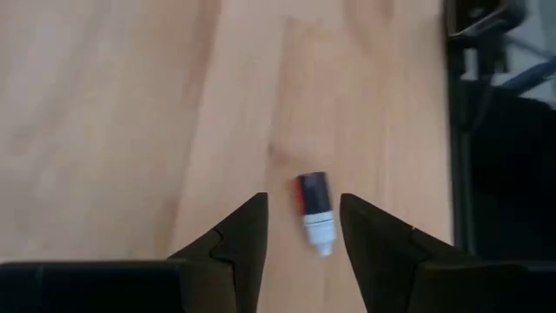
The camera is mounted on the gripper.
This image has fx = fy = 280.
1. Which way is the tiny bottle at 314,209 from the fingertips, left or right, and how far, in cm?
1.0 centimetres to the right, roughly.
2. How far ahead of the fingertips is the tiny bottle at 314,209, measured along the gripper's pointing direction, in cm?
5.0 centimetres.
